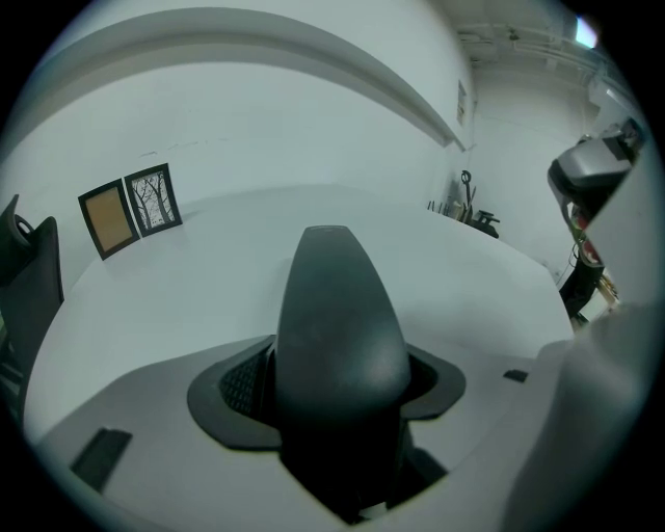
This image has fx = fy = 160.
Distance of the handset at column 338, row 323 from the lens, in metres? 0.083 metres.
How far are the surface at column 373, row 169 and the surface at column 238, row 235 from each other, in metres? 1.011 metres.
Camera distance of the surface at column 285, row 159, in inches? 24.5 inches.
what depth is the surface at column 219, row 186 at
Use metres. 0.516 metres.
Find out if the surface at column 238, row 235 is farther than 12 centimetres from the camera Yep.
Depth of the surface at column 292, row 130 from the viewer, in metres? 0.566 metres.
